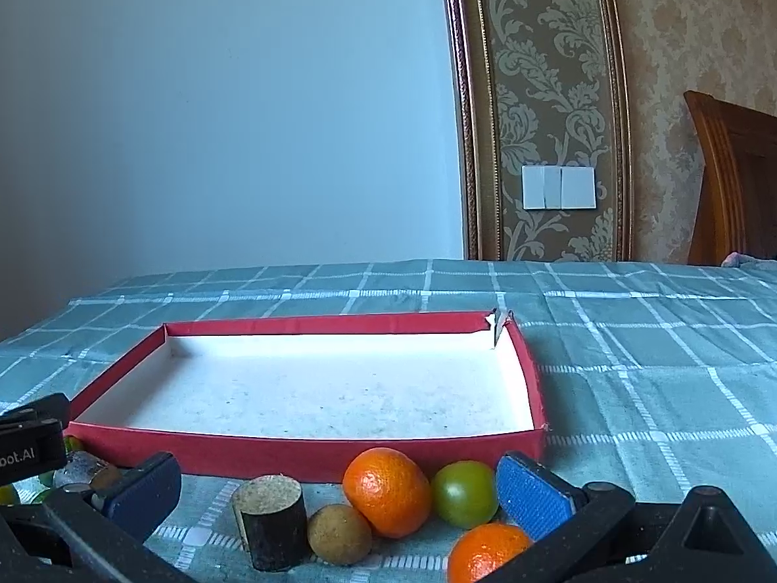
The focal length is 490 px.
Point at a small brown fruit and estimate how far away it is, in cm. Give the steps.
Location: (338, 534)
Edge pixels: (307, 535), (373, 535)
Size in the image = 373 - 307 = 66 px
True size: about 2.9 cm
Depth = focal length * true size / size in the image = 490 * 2.9 / 66 = 21.5 cm
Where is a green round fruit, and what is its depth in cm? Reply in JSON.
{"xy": [465, 494], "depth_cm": 21.8}
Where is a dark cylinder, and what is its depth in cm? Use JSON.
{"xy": [271, 522], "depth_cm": 20.6}
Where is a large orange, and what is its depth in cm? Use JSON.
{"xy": [388, 491], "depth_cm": 21.2}
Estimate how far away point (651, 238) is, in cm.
99.7
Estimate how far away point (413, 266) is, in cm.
72.3
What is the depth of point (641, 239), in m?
0.996
